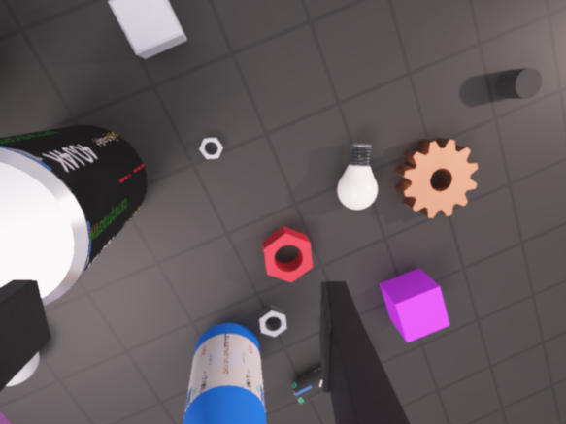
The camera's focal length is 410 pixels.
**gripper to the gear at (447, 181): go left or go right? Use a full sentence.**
Measured against the claw, the gear at (447, 181) lies right.

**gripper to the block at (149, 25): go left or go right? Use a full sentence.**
Measured against the claw, the block at (149, 25) lies left.

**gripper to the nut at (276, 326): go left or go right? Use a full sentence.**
Measured against the claw, the nut at (276, 326) lies right.

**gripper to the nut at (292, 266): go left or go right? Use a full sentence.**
Measured against the claw, the nut at (292, 266) lies right.

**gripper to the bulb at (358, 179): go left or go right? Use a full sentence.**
Measured against the claw, the bulb at (358, 179) lies right.

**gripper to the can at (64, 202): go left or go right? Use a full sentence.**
Measured against the claw, the can at (64, 202) lies left.

